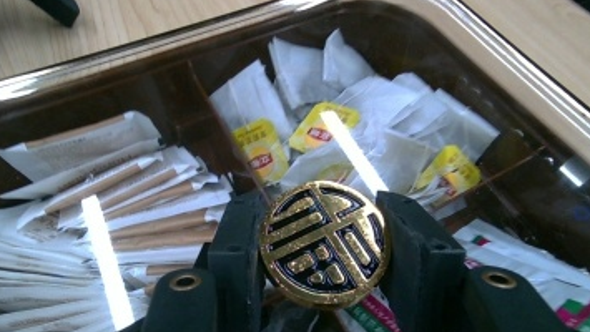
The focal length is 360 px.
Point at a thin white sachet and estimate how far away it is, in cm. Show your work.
Position in the image: (44, 156)
Edges: (73, 130), (82, 164)
Span in the image = √((82 - 73)² + (164 - 130)²) = 35 px
Physical span ≈ 1.6 cm
Distance from the camera = focal length · physical span / span in the image = 360 · 1.6 / 35 = 16.5 cm
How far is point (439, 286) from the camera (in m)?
0.07
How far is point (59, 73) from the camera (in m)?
0.17
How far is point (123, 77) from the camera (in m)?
0.17
